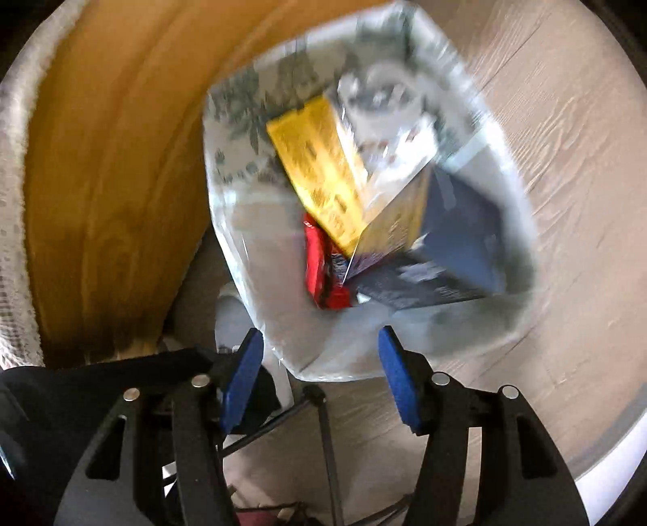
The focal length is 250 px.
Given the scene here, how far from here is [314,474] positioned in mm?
425

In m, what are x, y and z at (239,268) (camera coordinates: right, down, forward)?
(-0.059, 0.000, 0.174)

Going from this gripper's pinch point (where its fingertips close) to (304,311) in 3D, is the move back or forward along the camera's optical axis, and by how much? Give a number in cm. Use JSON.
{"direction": "forward", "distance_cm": 9.1}

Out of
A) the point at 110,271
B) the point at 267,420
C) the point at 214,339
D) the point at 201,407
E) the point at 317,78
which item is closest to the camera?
the point at 201,407

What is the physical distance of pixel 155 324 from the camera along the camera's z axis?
0.46m

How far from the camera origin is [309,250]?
0.791 ft

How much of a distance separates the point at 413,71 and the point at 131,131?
26.0 cm

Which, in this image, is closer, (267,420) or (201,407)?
(201,407)

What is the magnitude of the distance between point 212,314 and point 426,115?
1.565 ft

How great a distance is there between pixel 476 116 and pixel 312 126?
172 mm

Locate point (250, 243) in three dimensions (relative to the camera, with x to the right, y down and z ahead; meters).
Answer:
(-0.056, -0.019, 0.191)

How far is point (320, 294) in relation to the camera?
0.24 metres

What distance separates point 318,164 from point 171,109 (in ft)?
0.54

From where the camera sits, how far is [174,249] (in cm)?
35.3

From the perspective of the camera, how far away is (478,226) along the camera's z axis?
10.9 cm

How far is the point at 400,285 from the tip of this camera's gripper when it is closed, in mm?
63

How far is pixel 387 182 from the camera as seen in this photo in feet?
0.69

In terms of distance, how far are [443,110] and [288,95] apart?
152mm

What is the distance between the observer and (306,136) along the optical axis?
234mm

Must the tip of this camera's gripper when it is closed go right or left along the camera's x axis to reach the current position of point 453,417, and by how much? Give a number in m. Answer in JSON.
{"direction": "right", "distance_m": 0.037}

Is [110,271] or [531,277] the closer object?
[531,277]

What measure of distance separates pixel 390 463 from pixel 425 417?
442 mm

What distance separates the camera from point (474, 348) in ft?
0.41

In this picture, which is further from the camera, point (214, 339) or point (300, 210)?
point (214, 339)

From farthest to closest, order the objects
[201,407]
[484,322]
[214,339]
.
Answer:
[214,339]
[484,322]
[201,407]

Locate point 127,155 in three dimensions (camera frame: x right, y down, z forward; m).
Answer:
(-0.191, -0.111, 0.171)

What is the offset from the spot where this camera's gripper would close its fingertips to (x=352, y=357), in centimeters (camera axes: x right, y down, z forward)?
(2.2, 3.0, 4.6)
